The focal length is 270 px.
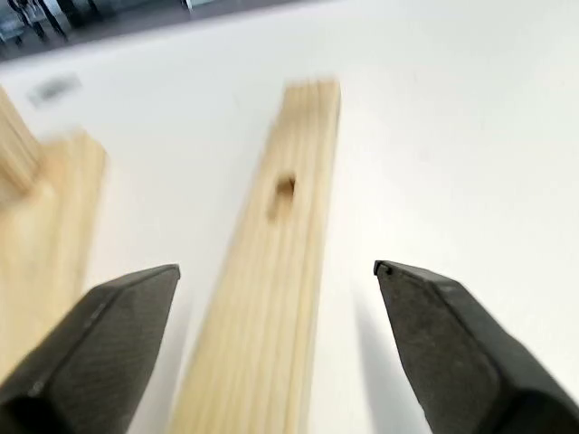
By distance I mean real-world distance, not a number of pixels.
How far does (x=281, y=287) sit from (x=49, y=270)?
0.127 meters

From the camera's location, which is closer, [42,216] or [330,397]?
[330,397]

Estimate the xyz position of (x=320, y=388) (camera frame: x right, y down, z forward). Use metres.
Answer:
(0.013, 0.059, 0.107)

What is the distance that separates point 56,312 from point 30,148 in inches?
4.78

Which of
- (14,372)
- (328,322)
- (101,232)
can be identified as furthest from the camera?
(101,232)

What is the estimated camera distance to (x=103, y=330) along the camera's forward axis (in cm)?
5.9

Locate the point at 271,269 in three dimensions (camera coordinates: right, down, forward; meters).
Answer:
(-0.007, 0.015, 0.114)

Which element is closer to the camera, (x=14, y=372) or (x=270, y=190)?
(x=14, y=372)

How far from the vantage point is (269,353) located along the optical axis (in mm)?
95

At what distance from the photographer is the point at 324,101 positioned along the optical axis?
173 millimetres

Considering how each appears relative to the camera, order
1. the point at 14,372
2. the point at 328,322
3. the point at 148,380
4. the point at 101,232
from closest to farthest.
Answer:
the point at 14,372, the point at 148,380, the point at 328,322, the point at 101,232

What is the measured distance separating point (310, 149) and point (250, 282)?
0.083 meters

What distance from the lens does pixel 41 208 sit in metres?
0.166

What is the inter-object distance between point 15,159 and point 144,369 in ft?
0.588

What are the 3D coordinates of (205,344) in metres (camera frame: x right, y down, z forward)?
(-0.031, 0.041, 0.102)

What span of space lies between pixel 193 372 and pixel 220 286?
3.3 centimetres

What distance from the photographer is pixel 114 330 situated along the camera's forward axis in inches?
2.49

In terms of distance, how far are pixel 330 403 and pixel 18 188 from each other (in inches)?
8.66

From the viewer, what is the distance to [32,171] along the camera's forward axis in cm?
17.8

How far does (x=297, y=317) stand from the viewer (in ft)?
0.331

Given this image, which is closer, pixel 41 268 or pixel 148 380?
pixel 148 380

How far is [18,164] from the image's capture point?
16.9 centimetres

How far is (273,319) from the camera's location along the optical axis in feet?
0.334
